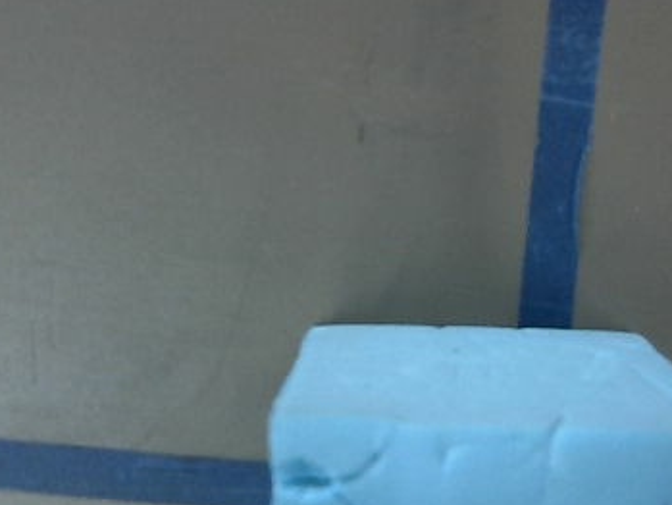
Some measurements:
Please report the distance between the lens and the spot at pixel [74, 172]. 16.8 centimetres
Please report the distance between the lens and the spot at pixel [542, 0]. 15.7 centimetres
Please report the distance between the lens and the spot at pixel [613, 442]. 10.1 centimetres
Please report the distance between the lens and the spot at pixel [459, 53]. 15.9 centimetres
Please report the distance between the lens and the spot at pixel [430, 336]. 15.1 centimetres
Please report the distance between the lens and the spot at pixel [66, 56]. 16.5 centimetres
